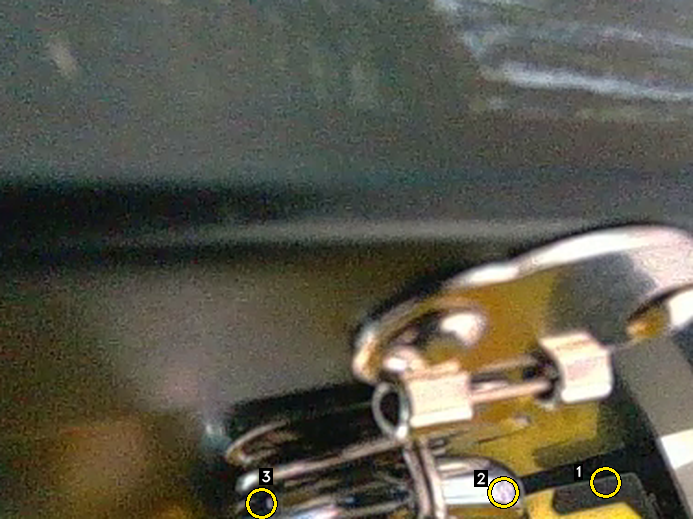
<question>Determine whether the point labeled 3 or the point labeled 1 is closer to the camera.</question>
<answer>the point labeled 3</answer>
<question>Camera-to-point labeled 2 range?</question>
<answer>0.070 metres</answer>
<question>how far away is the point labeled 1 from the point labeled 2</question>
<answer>0.106 metres</answer>
